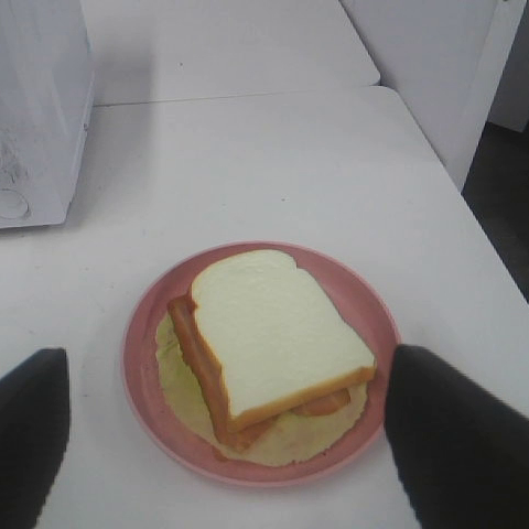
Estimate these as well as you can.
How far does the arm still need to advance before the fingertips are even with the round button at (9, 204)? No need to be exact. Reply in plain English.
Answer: About 0.39 m.
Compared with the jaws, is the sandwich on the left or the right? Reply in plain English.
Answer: Right, no doubt.
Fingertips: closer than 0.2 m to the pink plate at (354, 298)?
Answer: No.
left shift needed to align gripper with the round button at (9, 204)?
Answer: Yes.
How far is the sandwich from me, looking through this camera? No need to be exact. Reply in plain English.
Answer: It's about 0.38 m away.
